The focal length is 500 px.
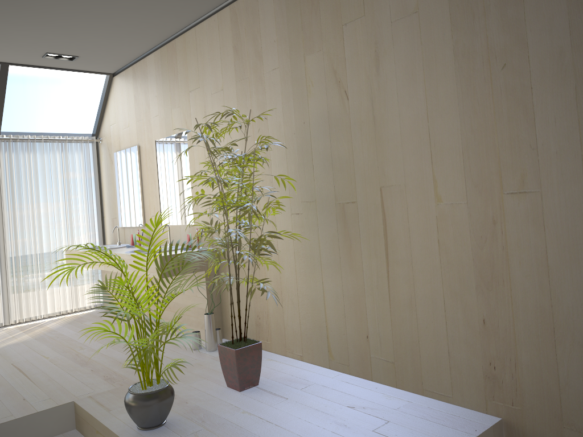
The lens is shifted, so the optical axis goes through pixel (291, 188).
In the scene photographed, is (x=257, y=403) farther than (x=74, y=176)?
No

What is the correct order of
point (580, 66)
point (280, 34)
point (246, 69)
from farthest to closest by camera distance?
point (246, 69), point (280, 34), point (580, 66)

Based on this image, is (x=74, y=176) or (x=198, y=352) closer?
(x=198, y=352)

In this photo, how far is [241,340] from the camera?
125 inches

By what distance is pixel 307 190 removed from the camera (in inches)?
134

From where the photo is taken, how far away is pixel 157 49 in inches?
195

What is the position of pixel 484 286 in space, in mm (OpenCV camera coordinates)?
(946, 483, 2475)

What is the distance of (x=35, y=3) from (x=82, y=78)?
12.8m

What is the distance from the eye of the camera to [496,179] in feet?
7.88

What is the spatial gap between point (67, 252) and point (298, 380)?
3.68 metres

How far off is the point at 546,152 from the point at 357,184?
1.12m

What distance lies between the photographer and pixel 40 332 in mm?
5128

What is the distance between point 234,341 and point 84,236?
355cm

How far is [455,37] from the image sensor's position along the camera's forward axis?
253 cm

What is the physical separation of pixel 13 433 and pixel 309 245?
6.78 feet

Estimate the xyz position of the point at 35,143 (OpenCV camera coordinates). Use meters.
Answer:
(-2.91, -0.51, 5.72)

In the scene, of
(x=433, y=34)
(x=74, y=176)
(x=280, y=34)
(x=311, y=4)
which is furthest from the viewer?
(x=74, y=176)

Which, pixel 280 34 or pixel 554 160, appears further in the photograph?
pixel 280 34

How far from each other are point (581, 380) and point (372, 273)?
1.18 metres

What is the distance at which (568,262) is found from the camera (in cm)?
217

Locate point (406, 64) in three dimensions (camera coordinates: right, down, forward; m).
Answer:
(0.63, -0.68, 2.76)

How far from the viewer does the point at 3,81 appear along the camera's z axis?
17.2ft

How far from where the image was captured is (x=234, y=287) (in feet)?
13.6
